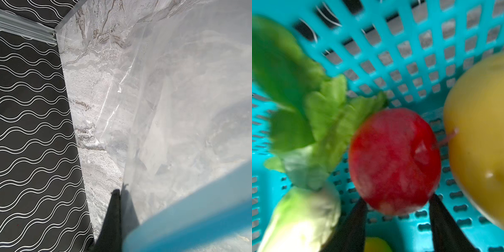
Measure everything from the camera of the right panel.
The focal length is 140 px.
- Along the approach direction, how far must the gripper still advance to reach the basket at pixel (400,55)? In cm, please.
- About 2.0 centimetres.
